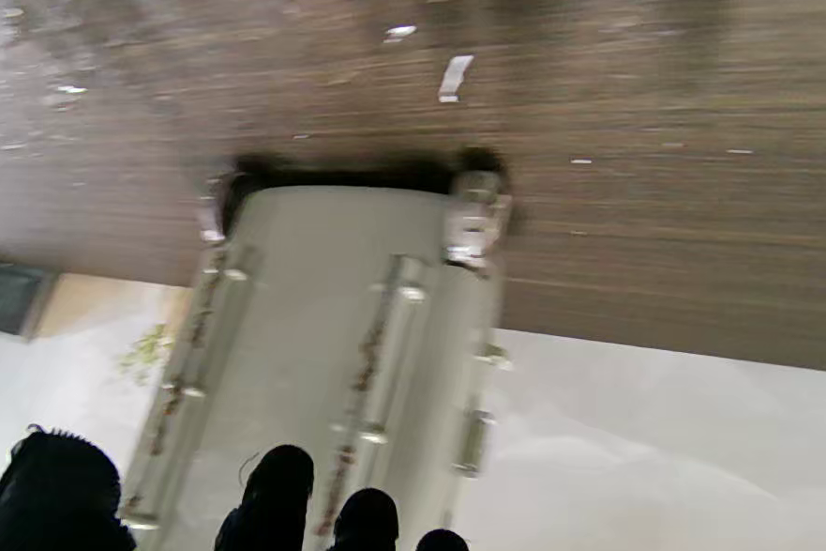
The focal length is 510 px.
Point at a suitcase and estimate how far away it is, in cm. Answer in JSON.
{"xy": [335, 353], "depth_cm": 26.6}
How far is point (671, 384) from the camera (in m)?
0.420
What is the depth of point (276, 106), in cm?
28.6
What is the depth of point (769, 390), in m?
0.392
